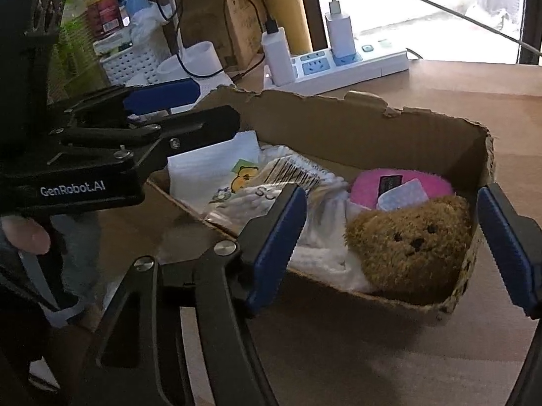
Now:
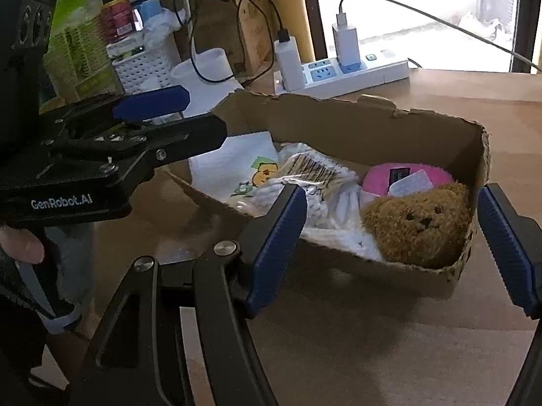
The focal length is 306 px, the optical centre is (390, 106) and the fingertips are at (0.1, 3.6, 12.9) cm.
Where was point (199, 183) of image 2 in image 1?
[178, 188]
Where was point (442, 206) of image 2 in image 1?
[436, 224]
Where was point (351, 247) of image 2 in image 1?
[331, 269]
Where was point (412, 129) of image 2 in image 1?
[407, 130]
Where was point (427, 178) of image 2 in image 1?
[422, 189]
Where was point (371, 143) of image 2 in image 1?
[361, 146]
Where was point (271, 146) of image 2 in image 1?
[255, 147]
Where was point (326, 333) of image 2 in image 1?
[307, 357]
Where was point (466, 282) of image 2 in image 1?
[464, 307]
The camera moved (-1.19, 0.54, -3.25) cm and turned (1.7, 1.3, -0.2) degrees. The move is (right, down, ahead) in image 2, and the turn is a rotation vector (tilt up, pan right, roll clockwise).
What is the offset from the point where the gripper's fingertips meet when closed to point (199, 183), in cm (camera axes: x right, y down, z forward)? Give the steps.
Same point in image 1: (178, 188)
Lens distortion: too large to triangulate
Depth by eye ≈ 22.9 cm
Right of the camera ≈ -17.1 cm
Down from the camera ≈ 6.9 cm
Offset = (right, down, depth) - fingertips = (-17.1, 6.9, 22.9) - (0.1, 3.6, 12.9) = (-17.2, 3.3, 10.0) cm
Between the fingers? no
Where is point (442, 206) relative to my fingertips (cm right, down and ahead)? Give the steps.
Same point in image 1: (436, 224)
Lens distortion: too large to triangulate
Depth by eye ≈ 19.1 cm
Right of the camera ≈ 3.4 cm
Down from the camera ≈ 6.5 cm
Offset = (right, down, depth) - fingertips = (3.4, 6.5, 19.1) - (0.1, 3.6, 12.9) = (3.3, 2.9, 6.2) cm
Between the fingers? no
